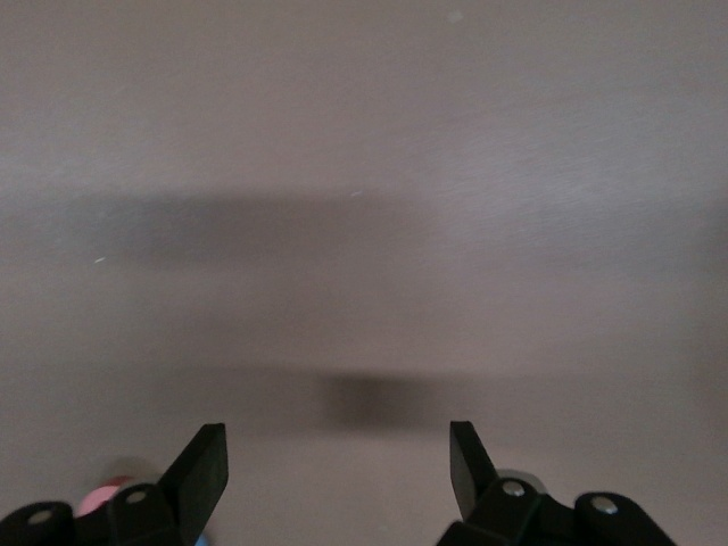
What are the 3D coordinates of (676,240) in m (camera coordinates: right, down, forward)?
(0.133, -0.015, 0.188)

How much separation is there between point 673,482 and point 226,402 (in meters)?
0.212

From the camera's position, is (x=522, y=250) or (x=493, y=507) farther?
(x=522, y=250)

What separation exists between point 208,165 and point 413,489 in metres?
0.175

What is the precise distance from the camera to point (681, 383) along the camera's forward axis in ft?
0.646

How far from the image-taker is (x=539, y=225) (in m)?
0.188

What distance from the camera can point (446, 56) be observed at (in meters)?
0.179

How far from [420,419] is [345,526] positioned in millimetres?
66

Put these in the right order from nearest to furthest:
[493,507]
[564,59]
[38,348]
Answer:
[493,507] < [564,59] < [38,348]

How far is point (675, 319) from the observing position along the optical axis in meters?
0.193

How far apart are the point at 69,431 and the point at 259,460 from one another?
0.092 m

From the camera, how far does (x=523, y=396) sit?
20.0 cm

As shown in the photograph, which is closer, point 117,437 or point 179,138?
point 179,138

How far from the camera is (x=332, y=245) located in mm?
191

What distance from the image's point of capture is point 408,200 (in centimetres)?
18.8

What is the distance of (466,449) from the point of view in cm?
12.8

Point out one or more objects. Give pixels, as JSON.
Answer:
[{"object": "red letter", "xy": [100, 499]}]

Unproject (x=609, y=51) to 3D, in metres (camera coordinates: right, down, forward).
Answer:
(0.099, -0.091, 0.177)
